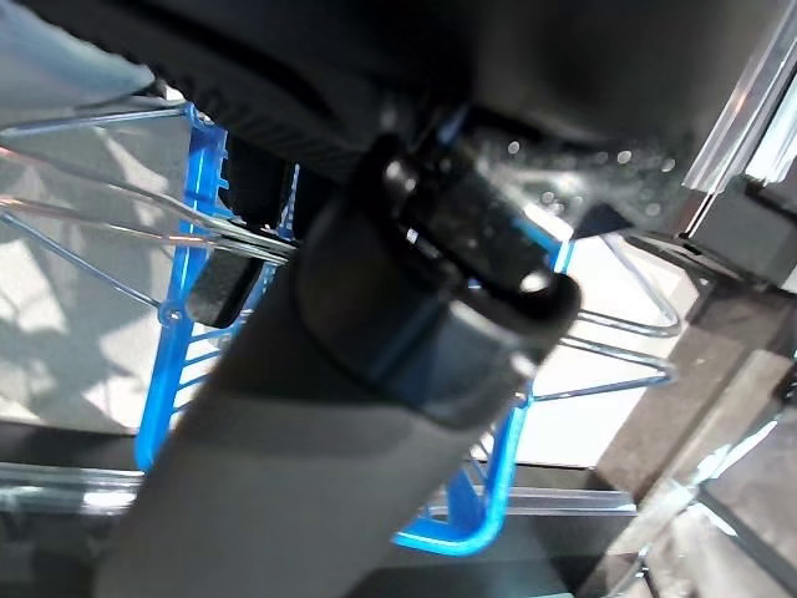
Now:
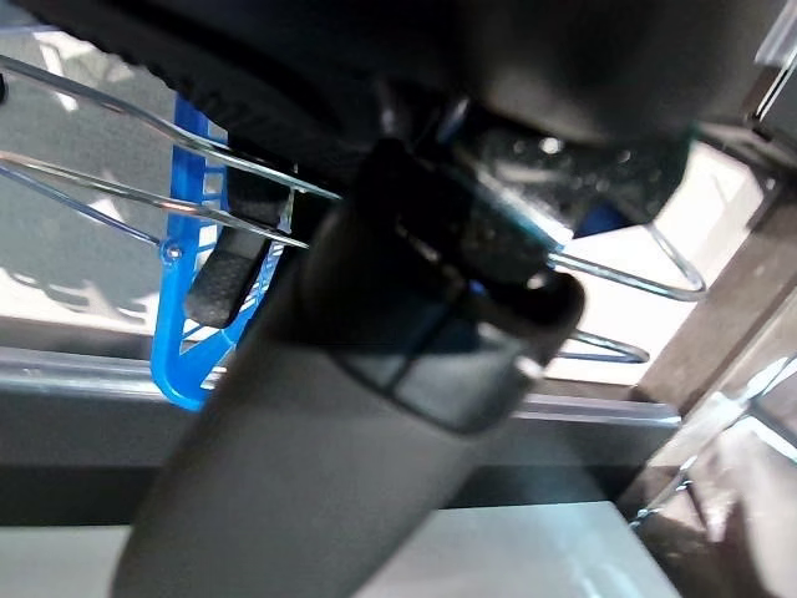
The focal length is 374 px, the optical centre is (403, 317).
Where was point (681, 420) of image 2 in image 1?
[637, 508]
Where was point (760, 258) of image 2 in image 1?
[699, 349]
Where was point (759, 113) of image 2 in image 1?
[688, 232]
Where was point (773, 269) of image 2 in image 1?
[712, 361]
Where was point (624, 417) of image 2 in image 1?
[583, 508]
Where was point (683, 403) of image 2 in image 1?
[637, 488]
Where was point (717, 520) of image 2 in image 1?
out of view
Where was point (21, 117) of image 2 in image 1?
out of view
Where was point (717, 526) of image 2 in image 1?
out of view
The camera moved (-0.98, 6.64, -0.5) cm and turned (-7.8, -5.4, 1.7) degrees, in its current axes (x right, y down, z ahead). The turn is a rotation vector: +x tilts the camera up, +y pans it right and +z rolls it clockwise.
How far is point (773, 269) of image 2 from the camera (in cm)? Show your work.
Same point in image 1: (712, 361)
Lens distortion: small
Corrected for the turn = (712, 361) rotated by (7.8, 5.4, -1.7) degrees = (775, 301)
Shift in y = 301 − 269 = 32 px
Pixels from centre = 301 − 317 = -16 px
Depth = (focal length × move down − pixels from centre × move ahead) / shift = (374 × 6.64 − (-16) × (-0.5)) / 32 = (2483.36 − 8) / 32 = 2475.36 / 32 = 77.4 cm
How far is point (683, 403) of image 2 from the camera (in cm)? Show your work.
Same point in image 1: (637, 488)
Lens distortion: small
Corrected for the turn = (637, 488) rotated by (7.8, 5.4, -1.7) degrees = (680, 431)
Shift in y = 431 − 403 = 28 px
Pixels from centre = 431 − 317 = 114 px
Depth = (focal length × move down − pixels from centre × move ahead) / shift = (374 × 6.64 − 114 × (-0.5)) / 28 = (2483.36 − (-57)) / 28 = 2540.36 / 28 = 90.7 cm
